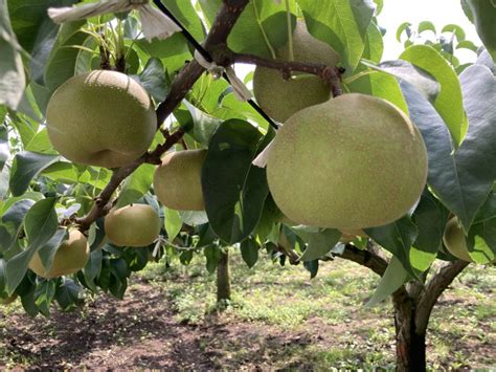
deeper of the thick branch @ 293,67 and the leaf @ 233,180: leaf
the thick branch @ 293,67 - width (millimetres): 12
the large pear @ 346,165 camera distance (millimetres): 457
the large pear @ 346,165 width estimate (millimetres): 97
the leaf @ 233,180_width (millimetres): 52
